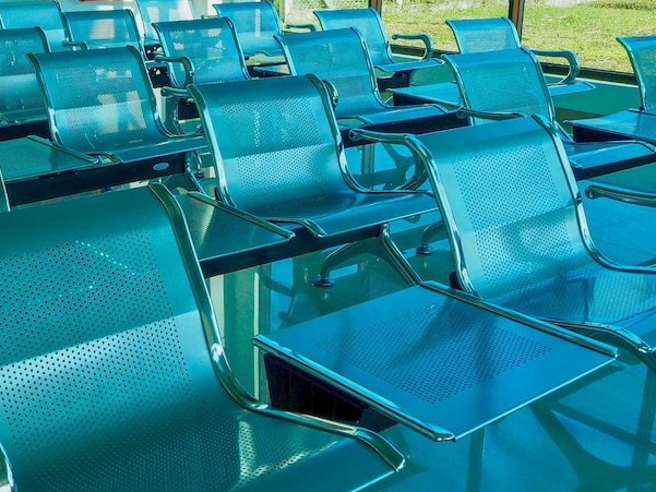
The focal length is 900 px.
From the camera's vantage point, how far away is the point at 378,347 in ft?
6.23

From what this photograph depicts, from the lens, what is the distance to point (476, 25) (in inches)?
214

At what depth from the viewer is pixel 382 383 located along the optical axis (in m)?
1.74

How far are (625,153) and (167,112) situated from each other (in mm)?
2688

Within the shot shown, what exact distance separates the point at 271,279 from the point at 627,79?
4.67 m

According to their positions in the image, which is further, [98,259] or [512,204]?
[512,204]

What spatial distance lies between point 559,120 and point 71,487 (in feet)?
19.9

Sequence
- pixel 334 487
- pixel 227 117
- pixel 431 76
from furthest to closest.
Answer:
pixel 431 76, pixel 227 117, pixel 334 487

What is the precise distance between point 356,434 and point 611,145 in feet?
8.59

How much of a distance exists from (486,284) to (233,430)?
880 millimetres

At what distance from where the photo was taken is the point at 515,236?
8.00 feet

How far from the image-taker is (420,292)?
221 cm

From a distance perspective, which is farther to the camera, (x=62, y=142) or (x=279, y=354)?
(x=62, y=142)

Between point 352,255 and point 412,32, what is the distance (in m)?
5.88

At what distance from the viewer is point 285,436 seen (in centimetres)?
169

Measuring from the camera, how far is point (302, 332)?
1.97 metres

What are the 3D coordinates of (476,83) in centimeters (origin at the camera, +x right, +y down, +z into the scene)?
(67, -73, 411)

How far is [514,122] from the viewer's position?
257 cm

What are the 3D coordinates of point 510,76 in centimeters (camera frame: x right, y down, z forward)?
(85, -79, 424)

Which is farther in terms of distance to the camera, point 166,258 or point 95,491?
point 166,258

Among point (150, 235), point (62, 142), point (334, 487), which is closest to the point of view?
point (334, 487)

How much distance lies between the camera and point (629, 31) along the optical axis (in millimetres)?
7804

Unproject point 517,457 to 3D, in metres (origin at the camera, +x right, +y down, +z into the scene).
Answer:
(0.50, 0.56, 2.37)
